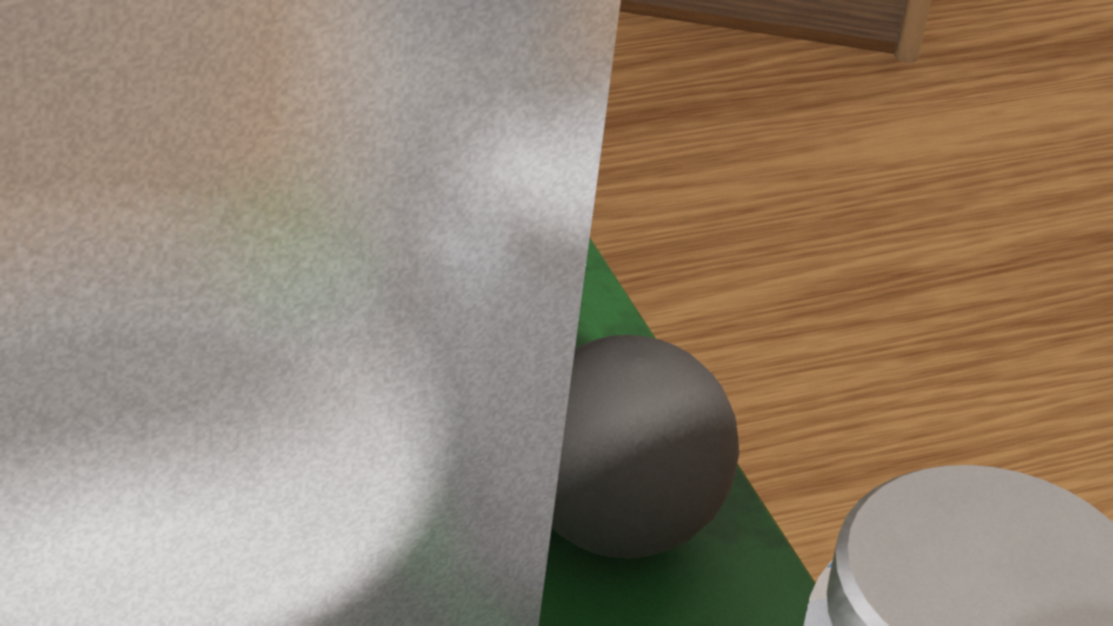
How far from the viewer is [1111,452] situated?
1809 mm

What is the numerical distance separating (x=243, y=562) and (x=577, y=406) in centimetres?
14.2

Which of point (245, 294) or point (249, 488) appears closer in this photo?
point (245, 294)

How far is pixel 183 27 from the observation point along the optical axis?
413 millimetres

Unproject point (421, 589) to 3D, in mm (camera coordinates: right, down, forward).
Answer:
(-27, 56, 528)

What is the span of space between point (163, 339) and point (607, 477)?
0.186 metres

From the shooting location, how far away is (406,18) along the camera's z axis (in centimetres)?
43.6

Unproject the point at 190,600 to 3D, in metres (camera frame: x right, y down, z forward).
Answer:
(-0.069, 0.054, 0.494)

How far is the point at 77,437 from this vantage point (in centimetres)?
45.4

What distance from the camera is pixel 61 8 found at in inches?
15.69

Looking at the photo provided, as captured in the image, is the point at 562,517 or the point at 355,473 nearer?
the point at 355,473

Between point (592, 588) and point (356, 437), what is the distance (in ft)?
0.535

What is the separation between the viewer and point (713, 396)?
0.628m

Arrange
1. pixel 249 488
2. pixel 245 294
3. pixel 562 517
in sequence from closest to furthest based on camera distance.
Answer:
1. pixel 245 294
2. pixel 249 488
3. pixel 562 517

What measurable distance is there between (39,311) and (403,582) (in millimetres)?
120

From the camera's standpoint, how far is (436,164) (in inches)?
18.08

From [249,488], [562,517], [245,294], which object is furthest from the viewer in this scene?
[562,517]

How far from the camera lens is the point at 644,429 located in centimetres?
61.5

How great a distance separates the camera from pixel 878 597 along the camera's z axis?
1.594 ft

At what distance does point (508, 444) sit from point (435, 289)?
4.9 centimetres

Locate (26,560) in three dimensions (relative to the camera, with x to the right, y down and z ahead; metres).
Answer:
(-0.094, 0.044, 0.465)

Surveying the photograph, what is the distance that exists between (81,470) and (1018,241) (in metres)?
1.597
